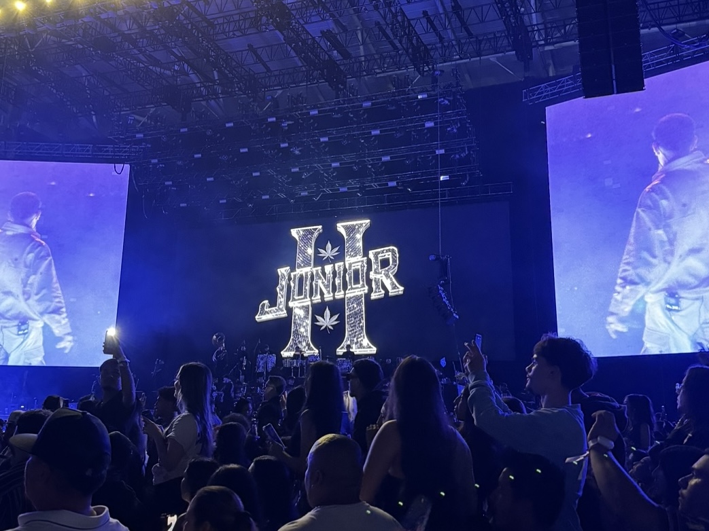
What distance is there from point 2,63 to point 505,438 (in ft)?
44.6

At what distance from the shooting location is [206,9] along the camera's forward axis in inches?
477

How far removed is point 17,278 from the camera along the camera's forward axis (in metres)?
13.6

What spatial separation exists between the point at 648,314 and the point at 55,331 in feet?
36.0

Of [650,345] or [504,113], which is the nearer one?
[650,345]

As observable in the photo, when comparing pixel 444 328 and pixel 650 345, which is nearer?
pixel 650 345

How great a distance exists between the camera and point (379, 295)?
530 inches

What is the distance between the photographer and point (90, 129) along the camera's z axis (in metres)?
16.2

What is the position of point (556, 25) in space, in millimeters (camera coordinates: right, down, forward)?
(3429, -4081, 11421)

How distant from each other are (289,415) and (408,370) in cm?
180

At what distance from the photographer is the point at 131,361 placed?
14.3m

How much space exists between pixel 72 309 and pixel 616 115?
1075 cm

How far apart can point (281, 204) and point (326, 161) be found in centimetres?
199

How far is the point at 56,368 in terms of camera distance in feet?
47.1

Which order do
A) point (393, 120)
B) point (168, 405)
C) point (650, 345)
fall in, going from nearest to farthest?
point (168, 405)
point (650, 345)
point (393, 120)

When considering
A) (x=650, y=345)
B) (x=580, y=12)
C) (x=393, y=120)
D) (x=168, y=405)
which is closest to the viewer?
(x=168, y=405)

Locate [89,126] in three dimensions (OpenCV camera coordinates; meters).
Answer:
(-6.39, -3.35, 16.19)

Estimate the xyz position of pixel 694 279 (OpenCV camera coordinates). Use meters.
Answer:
(4.65, 0.19, 9.20)

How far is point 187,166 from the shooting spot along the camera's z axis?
13938 millimetres

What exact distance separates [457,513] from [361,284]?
11269mm

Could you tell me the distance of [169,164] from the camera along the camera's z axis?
46.2 ft

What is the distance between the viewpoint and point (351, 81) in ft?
48.2

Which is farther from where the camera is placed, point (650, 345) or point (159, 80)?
point (159, 80)
